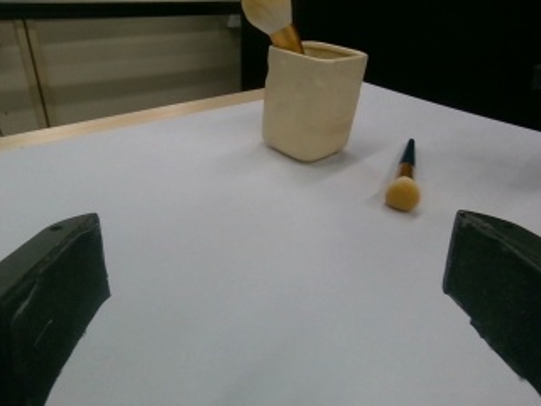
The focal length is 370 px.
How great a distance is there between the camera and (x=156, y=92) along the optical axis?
159.3 centimetres

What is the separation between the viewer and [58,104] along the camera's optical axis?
133.5 centimetres

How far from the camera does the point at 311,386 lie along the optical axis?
0.612ft

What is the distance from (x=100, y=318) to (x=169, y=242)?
0.078 meters

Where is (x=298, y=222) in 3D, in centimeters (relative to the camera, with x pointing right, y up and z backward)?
(2.2, -1.6, -30.8)

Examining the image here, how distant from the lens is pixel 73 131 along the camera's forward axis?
17.51 inches

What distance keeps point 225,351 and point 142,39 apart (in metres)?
1.539

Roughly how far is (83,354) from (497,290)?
18.8 centimetres

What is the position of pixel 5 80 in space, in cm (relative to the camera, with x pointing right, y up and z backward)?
(-90.5, 42.0, -117.3)

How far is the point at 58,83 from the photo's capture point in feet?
4.281

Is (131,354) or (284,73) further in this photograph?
(284,73)

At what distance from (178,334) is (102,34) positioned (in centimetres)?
146.5

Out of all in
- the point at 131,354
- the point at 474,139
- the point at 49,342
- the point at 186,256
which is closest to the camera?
the point at 49,342

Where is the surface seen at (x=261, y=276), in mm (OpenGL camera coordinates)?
(-7, -50, -249)

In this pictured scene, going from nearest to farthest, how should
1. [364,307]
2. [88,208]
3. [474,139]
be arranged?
[364,307] → [88,208] → [474,139]

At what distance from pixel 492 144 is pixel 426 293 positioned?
33.9 centimetres

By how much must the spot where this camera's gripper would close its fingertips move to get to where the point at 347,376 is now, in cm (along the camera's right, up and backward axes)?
(4.0, -8.2, -8.0)

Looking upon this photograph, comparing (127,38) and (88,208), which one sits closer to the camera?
(88,208)

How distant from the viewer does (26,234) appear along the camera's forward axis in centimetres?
25.5

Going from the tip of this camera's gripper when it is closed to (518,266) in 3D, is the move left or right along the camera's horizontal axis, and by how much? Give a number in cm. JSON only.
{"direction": "right", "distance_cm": 4.7}

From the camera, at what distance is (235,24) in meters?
1.700

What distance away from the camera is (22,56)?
1.183m

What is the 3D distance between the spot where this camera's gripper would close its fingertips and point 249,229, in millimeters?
180

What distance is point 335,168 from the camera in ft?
1.315

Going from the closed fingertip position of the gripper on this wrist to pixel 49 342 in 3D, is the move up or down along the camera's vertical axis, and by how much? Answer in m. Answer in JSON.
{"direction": "down", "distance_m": 0.020}

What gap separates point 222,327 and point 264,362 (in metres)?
0.032

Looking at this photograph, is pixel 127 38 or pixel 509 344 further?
pixel 127 38
